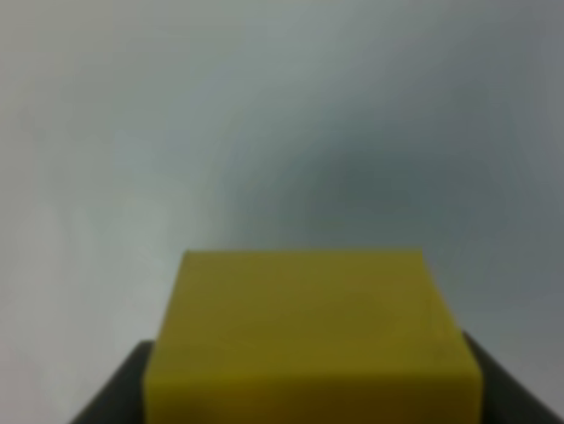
Prompt: Range to the surface at column 75, row 10?
Response: Approximately 23.1 cm

Prompt: Could you tell me how far apart the surface at column 282, row 61 and the surface at column 145, row 3 really are?
Response: Approximately 4.7 cm

Prompt: What's the depth of the surface at column 85, row 287 in this frame?
Response: Approximately 23.7 cm

